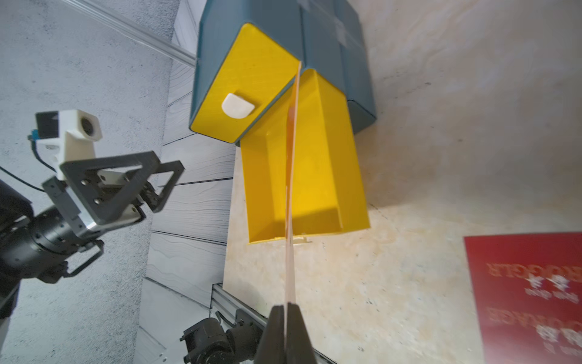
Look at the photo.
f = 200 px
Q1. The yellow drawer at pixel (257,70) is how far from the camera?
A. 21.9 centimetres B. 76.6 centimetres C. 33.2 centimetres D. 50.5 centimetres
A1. A

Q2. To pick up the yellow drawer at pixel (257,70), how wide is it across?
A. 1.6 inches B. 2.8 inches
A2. B

